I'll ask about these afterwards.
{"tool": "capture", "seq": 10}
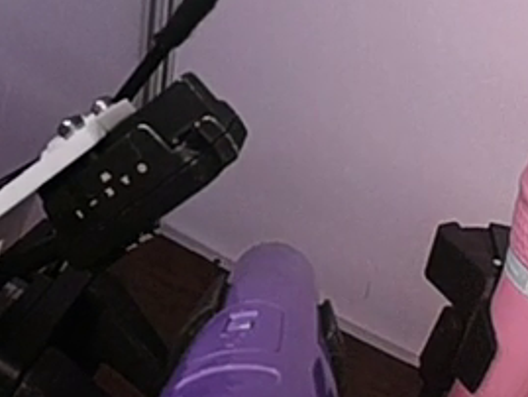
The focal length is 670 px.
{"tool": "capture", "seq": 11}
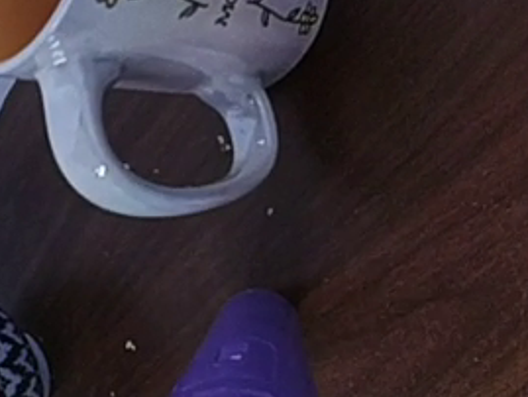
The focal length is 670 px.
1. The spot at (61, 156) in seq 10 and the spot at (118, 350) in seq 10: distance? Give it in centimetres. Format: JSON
{"value_cm": 8.2}
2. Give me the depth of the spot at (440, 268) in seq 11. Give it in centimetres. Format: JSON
{"value_cm": 22.6}
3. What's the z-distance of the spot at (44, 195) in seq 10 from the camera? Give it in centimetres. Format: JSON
{"value_cm": 15.4}
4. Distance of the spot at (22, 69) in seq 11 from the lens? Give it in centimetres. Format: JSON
{"value_cm": 16.7}
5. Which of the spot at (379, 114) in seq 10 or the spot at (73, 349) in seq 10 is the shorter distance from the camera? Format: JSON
{"value": "spot at (73, 349) in seq 10"}
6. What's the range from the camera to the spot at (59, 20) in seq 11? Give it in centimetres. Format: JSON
{"value_cm": 15.2}
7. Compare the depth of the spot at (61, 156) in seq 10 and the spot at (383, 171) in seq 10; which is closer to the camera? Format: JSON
{"value": "spot at (61, 156) in seq 10"}
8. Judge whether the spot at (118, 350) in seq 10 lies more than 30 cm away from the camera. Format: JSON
{"value": false}
